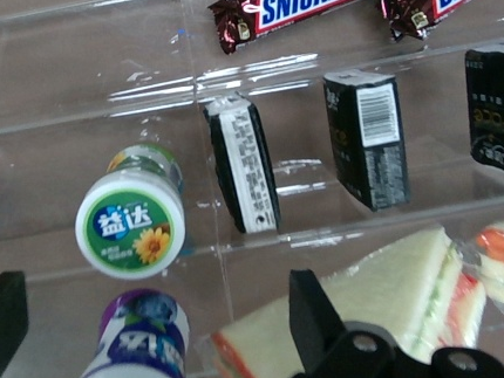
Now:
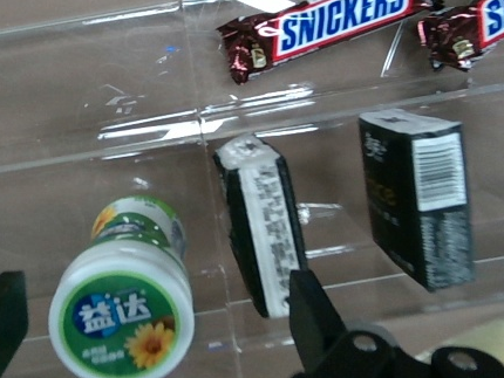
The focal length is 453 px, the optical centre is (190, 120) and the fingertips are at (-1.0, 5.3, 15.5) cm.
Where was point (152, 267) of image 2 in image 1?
[152, 187]
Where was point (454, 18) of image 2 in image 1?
out of view
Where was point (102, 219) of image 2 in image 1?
[114, 162]
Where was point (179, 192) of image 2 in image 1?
[177, 142]
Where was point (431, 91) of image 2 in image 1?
[388, 56]
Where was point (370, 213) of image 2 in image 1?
[334, 156]
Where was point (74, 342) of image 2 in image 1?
[95, 243]
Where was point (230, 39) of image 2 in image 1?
[219, 15]
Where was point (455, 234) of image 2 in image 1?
[392, 165]
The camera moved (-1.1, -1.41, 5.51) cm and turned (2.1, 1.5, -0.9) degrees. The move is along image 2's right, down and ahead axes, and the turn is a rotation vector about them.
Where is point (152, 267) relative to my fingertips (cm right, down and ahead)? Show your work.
In image 1: (152, 187)
Lens distortion: small
Corrected for the turn = (152, 187) rotated by (-2.1, -1.5, 0.9) degrees = (139, 204)
Shift in y = 204 - 267 = -63 px
Pixels from centre = 204 - 120 = 84 px
Depth = (focal length · move down - pixels from centre · move ahead) / shift = (453 · (-1.41) - 84 · 5.51) / (-63) = (-638.73 - 462.84) / (-63) = -1101.57 / (-63) = 17.5 cm
Right of the camera = (x - centre x) · depth / focal length = (152 - 190) · 17.5 / 453 = -1.5 cm
Down from the camera = (y - centre y) · depth / focal length = (267 - 120) · 17.5 / 453 = 5.7 cm
Offset = (right, down, depth) - fingertips = (-1.5, 5.7, 17.5) - (-1.0, 5.3, 15.5) = (-0.5, 0.4, 2.0) cm
Between the fingers? no
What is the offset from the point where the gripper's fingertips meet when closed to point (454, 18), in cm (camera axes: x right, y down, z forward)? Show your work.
In image 1: out of view, so can't triangulate
Depth ≈ 28.0 cm
Right of the camera ≈ 16.5 cm
Down from the camera ≈ -6.4 cm
Offset = (right, down, depth) - fingertips = (16.5, -6.4, 28.0) - (-1.0, 5.3, 15.5) = (17.5, -11.7, 12.5) cm
Between the fingers? no
